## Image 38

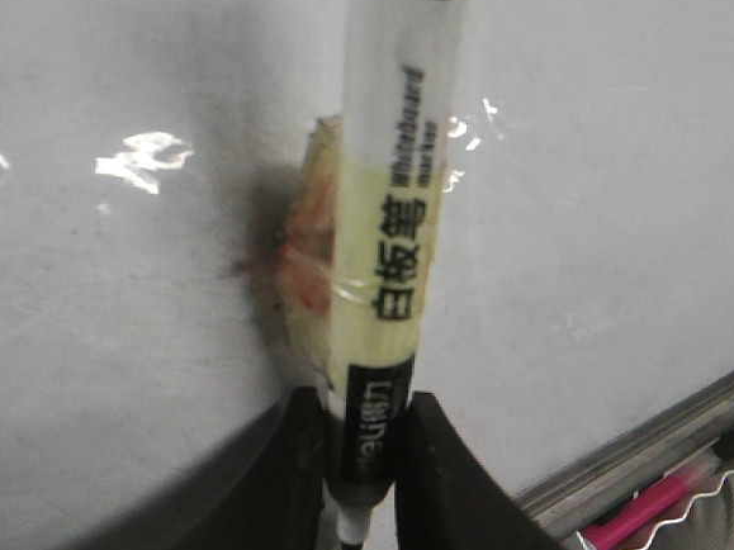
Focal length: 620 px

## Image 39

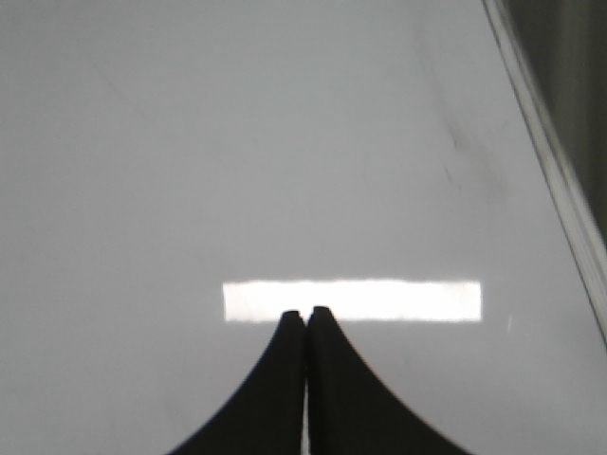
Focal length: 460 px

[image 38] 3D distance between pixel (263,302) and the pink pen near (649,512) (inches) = 14
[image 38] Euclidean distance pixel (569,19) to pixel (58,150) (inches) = 4
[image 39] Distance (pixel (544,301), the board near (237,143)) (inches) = 8
